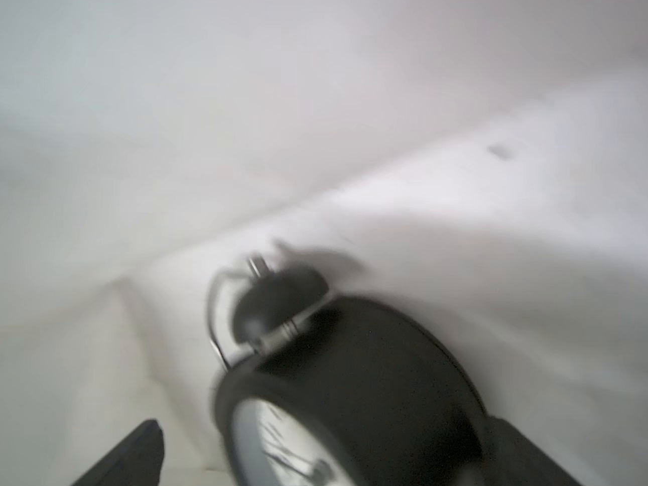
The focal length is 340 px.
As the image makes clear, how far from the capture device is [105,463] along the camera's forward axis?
77 millimetres

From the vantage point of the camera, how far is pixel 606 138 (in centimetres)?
7.6

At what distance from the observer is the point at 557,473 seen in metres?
0.069

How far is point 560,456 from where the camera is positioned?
11.3cm

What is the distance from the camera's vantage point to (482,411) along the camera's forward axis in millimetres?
119
